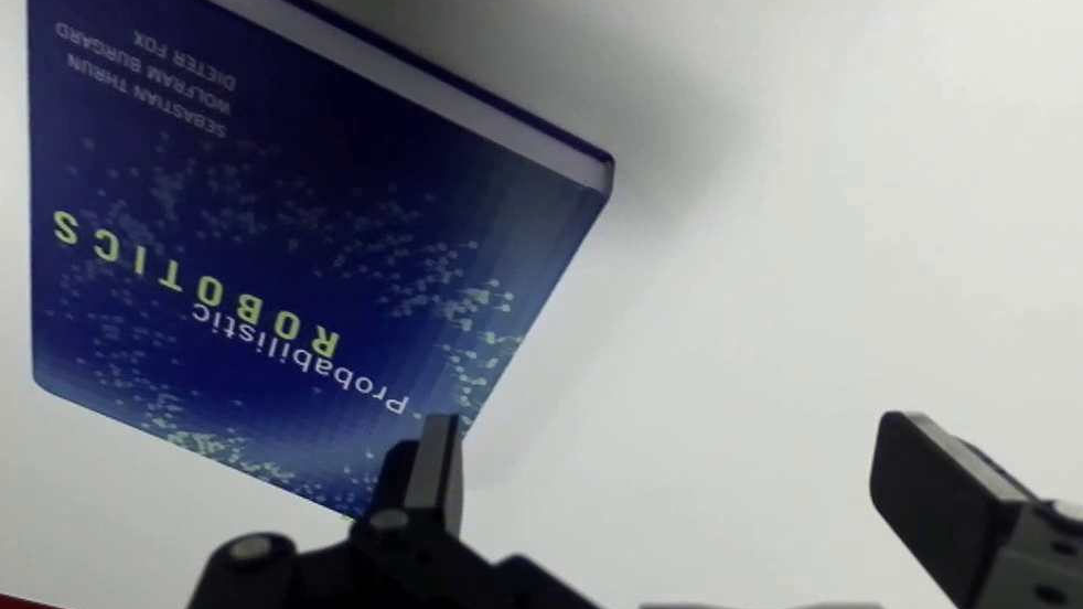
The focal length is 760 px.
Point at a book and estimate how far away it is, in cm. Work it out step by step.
Location: (264, 235)
Endpoints: (29, 118), (507, 364)
Size in pixels = √((507 − 29)² + (364 − 118)²) = 538 px
Physical size ≈ 20.2 cm
Distance from the camera = focal length × physical size ÷ size in pixels = 760 × 20.2 ÷ 538 = 28.5 cm
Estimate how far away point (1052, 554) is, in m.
0.106
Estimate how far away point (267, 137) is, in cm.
26.8
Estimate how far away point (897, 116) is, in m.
0.263
